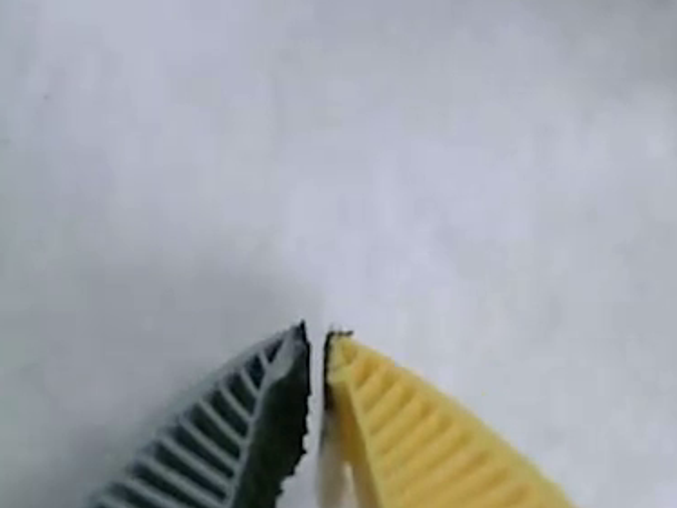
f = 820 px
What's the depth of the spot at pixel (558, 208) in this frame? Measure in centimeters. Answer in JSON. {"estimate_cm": 14.2}
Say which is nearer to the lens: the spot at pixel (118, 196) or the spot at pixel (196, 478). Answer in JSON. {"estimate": "spot at pixel (196, 478)"}
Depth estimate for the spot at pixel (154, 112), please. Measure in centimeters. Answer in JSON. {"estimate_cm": 14.9}
